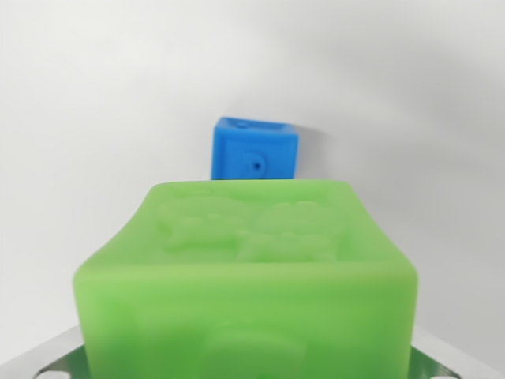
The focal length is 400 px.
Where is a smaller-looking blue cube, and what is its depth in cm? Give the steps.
Pixel: (254, 150)
Edge pixels: (212, 148), (296, 153)
Apparent span = √((296 − 212)² + (153 − 148)²) = 84 px
Physical span ≈ 5.4 cm
Distance = focal length × physical span / apparent span = 400 × 5.4 / 84 = 25.7 cm
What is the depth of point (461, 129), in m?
0.30
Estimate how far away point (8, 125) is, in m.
0.30
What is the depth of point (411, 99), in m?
0.30
